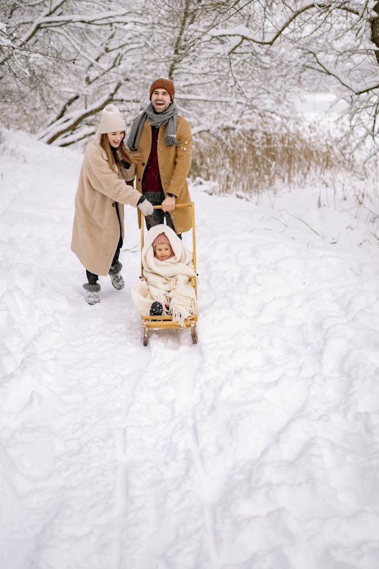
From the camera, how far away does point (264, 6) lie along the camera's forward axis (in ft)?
17.7

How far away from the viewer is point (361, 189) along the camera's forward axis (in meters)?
7.96

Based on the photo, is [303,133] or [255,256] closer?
[255,256]

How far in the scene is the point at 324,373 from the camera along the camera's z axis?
10.5ft

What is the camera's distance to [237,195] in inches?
352

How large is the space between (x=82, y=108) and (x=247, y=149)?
8.14 m

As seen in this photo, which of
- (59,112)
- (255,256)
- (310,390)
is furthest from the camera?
(59,112)

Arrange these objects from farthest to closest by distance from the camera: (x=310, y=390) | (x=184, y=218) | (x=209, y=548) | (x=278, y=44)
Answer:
(x=278, y=44)
(x=184, y=218)
(x=310, y=390)
(x=209, y=548)

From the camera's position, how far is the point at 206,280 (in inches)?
196

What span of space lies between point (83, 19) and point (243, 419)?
864cm

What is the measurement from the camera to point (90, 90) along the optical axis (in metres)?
13.3

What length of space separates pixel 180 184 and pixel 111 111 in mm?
923

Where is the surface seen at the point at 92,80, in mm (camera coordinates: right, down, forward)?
(-3106, -6536, 13412)

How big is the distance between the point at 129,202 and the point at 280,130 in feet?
26.5

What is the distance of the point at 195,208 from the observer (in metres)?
7.52

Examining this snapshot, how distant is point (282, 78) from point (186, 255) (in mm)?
7490

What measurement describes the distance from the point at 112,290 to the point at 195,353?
1673 mm

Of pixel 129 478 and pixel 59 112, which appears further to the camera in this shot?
pixel 59 112

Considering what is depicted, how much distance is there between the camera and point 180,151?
13.5ft

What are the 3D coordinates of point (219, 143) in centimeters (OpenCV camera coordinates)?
(84, -398, 1203)

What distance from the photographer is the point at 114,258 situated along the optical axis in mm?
4623

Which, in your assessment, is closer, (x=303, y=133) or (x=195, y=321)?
(x=195, y=321)

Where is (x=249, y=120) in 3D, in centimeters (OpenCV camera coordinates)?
(168, -462, 1198)
